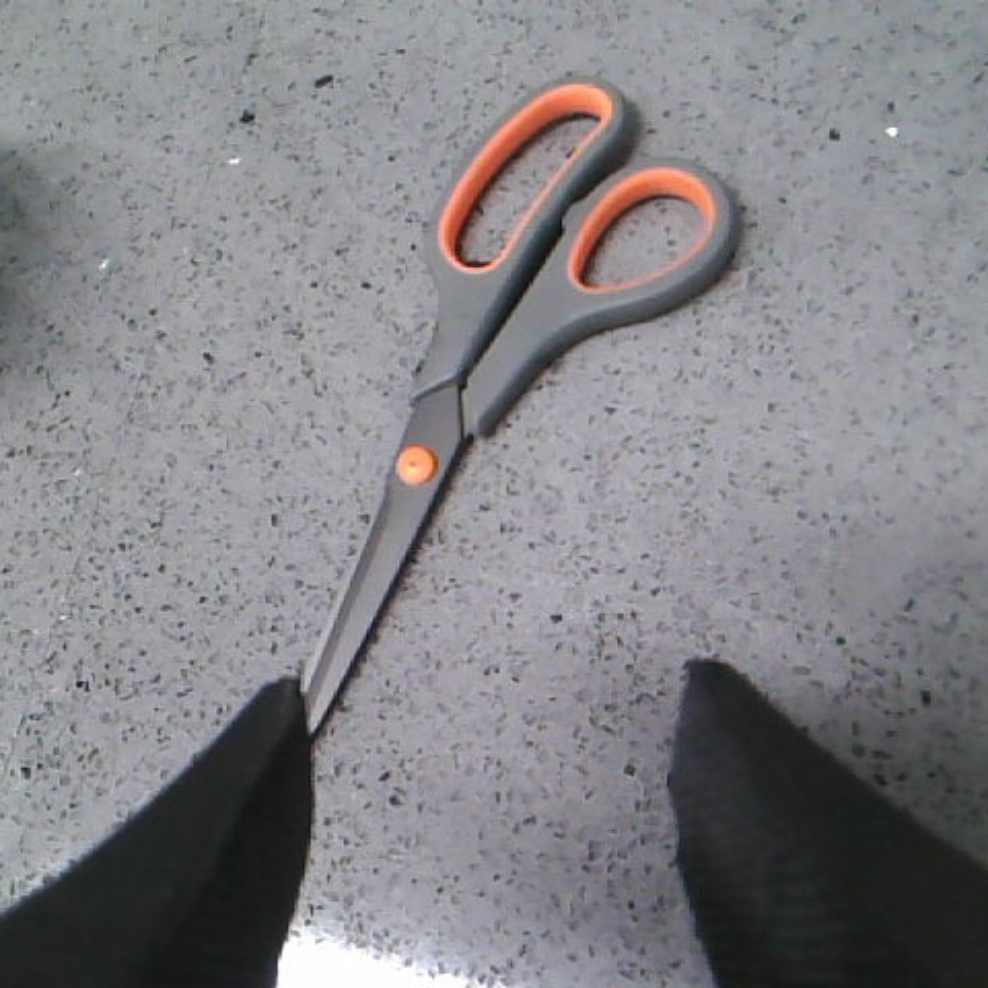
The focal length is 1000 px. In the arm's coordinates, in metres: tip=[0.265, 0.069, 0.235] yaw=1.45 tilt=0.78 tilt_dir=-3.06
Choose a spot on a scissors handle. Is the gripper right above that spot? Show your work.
Scissors handle: at (560, 309)
Where the gripper would land: (612, 821)
Gap right in the picture ≈ -0.002 m
Gap up in the picture ≈ 0.127 m
Picture right, in the arm's axes = (cos(yaw), sin(yaw)) = (cos(1.45), sin(1.45)) = (0.121, 0.993)
Picture up, in the arm's axes = (-sin(yaw), cos(yaw)) = (-0.993, 0.121)
Move = gap right · picture right + gap up · picture up = -0.002 · (0.121, 0.993) + 0.127 · (-0.993, 0.121) = (-0.126, 0.013) m
Target = tip + move = (0.265, 0.069) + (-0.126, 0.013) = (0.139, 0.082) m
Distance to move = √((-0.126)² + 0.013²) = 0.127 m
Lined up (within 0.02 m)? 0.127 ≥ 0.02, so no
